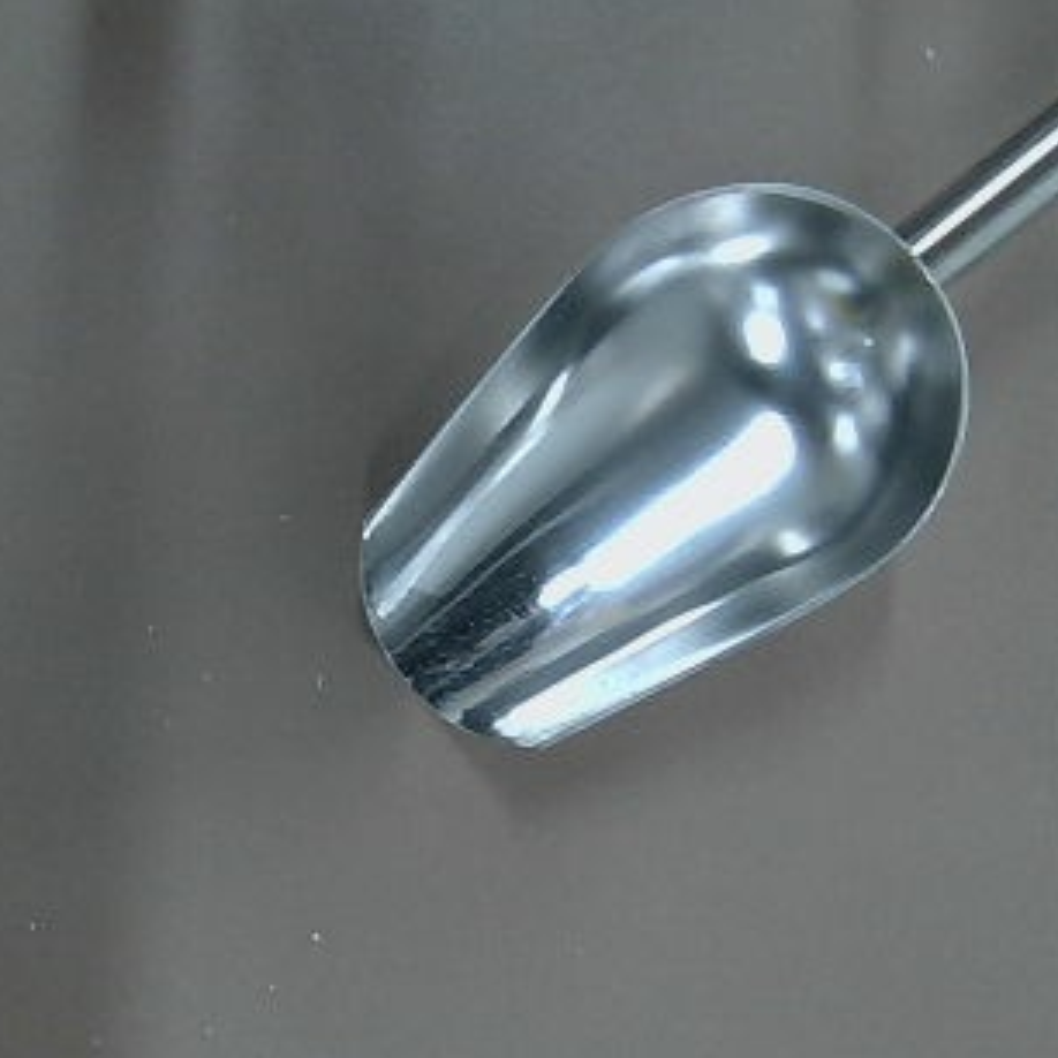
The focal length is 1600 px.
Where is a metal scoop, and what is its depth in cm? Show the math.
Position in the image: (727, 416)
Edge pixels: (692, 196), (953, 457)
Size in the image = √((953 − 692)² + (457 − 196)²) = 369 px
Physical size ≈ 8.4 cm
Depth = focal length × physical size ÷ size in the image = 1600 × 8.4 ÷ 369 = 36.4 cm
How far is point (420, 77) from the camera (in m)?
0.406
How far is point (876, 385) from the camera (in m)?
0.370
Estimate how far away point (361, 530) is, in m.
0.400
